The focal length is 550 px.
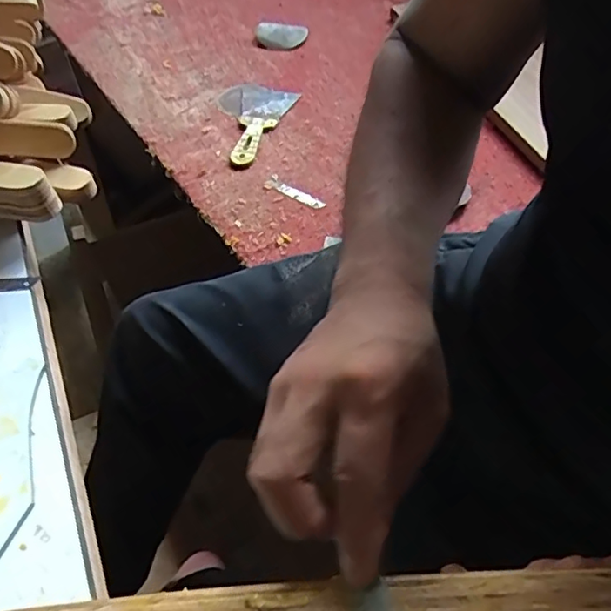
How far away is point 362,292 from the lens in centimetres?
29.4

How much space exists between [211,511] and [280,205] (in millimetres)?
728

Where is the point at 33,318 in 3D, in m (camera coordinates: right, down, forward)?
(-0.277, 0.013, 0.563)

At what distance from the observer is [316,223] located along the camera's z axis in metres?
0.73

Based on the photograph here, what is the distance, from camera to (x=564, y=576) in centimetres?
24.0

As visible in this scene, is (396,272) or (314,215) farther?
(314,215)

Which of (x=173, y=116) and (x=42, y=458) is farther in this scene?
(x=173, y=116)

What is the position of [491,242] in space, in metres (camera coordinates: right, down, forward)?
(0.151, -0.051, 0.450)

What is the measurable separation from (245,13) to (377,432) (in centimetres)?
110.7

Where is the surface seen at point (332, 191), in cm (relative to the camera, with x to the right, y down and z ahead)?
(3.7, -15.9, 77.2)

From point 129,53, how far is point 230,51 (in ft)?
0.61

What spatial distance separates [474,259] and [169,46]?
0.84 meters

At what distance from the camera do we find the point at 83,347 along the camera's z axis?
62.59 inches

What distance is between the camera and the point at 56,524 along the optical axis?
0.44m

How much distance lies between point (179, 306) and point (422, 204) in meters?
0.28

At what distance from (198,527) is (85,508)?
0.74 metres

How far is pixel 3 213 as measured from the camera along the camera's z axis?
609 mm

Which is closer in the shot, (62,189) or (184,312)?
(184,312)

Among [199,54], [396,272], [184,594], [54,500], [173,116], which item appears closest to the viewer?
[184,594]

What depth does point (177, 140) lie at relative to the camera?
85.6 centimetres

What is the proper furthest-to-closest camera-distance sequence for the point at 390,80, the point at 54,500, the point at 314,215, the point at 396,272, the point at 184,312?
the point at 314,215, the point at 184,312, the point at 54,500, the point at 390,80, the point at 396,272

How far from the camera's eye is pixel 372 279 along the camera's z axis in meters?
0.30

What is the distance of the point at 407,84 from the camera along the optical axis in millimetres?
368
